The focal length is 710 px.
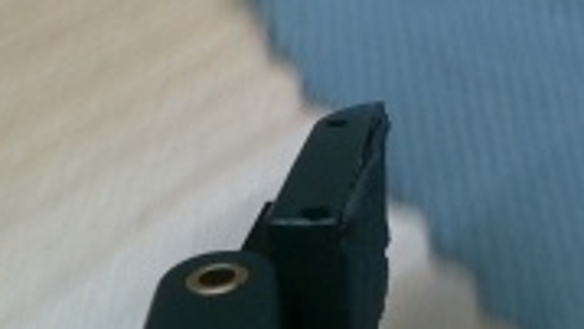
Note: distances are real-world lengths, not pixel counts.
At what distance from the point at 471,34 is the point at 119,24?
7.3 cm

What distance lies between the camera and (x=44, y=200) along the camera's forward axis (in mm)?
140

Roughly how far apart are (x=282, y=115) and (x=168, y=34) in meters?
0.032

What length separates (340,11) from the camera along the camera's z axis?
15.0 cm

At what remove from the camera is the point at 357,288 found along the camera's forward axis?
0.251ft

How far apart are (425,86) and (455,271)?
0.039m

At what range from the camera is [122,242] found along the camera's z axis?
0.440 ft

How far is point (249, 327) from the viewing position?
0.065m

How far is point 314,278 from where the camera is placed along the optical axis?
2.91 inches

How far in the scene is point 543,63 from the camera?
13.8cm

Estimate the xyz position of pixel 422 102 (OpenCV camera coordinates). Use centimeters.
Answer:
(2.6, -1.2, 13.8)

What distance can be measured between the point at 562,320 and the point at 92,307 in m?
0.080

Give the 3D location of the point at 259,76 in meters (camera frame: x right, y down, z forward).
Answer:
(-0.006, -0.018, 0.146)

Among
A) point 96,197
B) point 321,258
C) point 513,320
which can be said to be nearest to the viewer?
point 321,258

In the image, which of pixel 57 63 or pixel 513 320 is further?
pixel 57 63

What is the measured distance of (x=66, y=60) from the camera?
15.3 centimetres

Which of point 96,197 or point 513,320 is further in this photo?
point 96,197

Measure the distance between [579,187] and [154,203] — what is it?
7.8 centimetres

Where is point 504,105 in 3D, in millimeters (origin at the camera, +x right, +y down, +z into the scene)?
(42, -12, 135)

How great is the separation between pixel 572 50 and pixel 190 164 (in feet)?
0.261

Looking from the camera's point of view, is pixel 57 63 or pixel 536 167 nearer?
pixel 536 167

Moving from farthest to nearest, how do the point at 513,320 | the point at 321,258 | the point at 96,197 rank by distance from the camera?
the point at 96,197 > the point at 513,320 > the point at 321,258

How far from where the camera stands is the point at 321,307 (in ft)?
0.245
